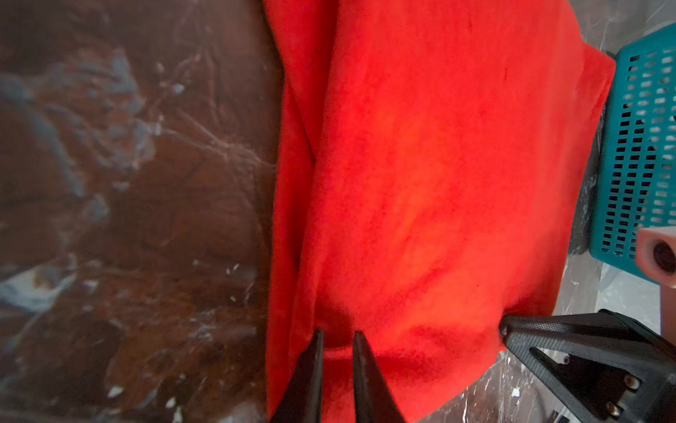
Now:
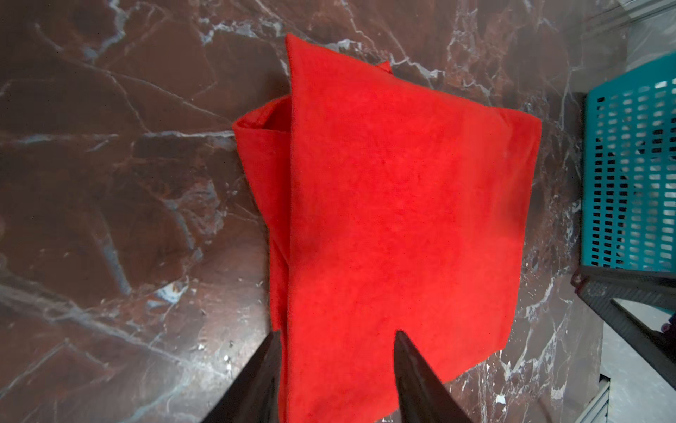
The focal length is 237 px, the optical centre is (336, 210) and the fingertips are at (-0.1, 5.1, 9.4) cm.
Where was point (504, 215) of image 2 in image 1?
[568, 167]
